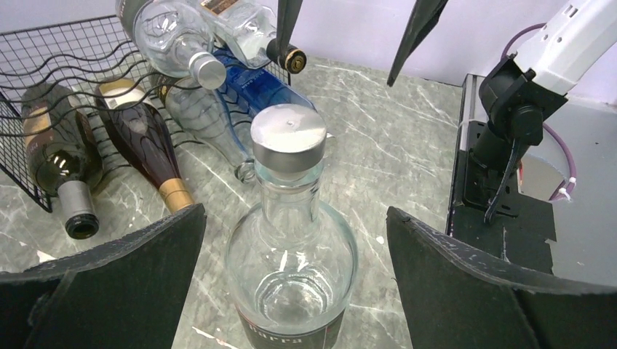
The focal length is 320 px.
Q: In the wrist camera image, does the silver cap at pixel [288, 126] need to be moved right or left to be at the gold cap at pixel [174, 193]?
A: left
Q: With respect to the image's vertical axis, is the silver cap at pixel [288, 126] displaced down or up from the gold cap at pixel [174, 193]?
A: up
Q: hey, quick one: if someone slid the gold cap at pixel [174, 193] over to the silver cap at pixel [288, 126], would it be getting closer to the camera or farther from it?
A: closer
